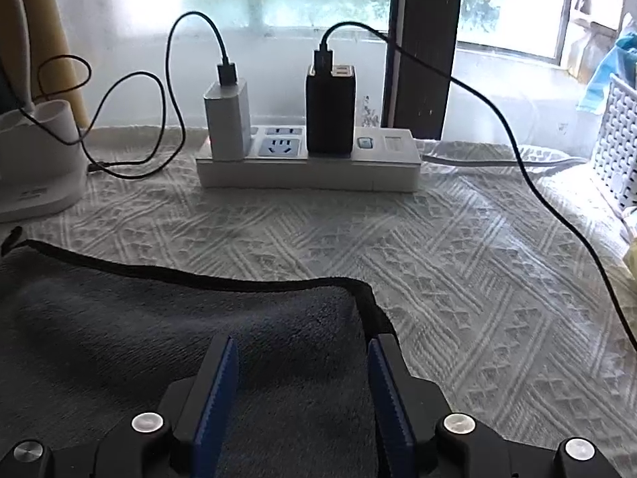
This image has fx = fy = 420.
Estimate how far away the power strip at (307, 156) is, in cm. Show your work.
Real span ≈ 18.7 cm
Edge pixels: (197, 154), (419, 160)
Apparent span = sqrt((419 - 197)^2 + (160 - 154)^2) = 222 px
Distance from the camera = focal length * real span / apparent span = 420 * 18.7 / 222 = 35.4 cm
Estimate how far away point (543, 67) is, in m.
0.455
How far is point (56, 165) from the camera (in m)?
0.338
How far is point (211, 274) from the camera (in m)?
0.266
